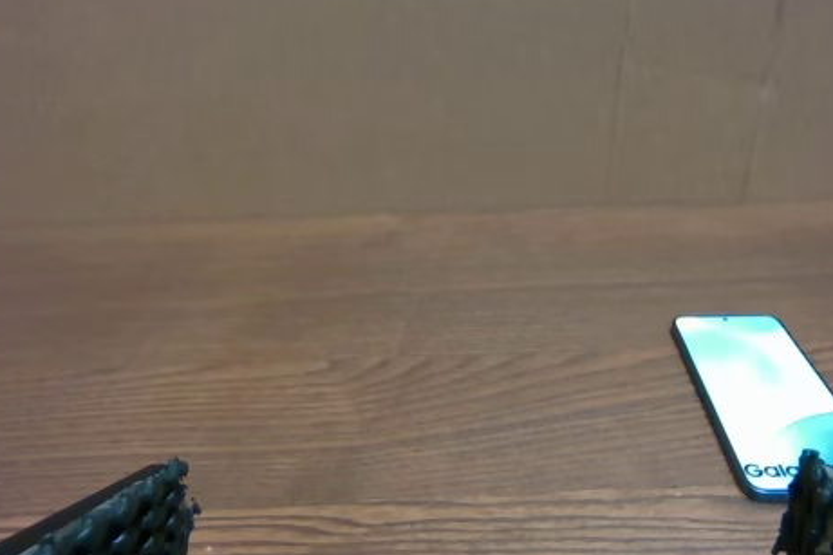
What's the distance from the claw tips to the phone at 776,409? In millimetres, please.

Roughly 302 millimetres

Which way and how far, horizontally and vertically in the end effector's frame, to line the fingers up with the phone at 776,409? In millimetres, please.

177 millimetres right, 138 millimetres down

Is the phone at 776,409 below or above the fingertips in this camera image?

Above

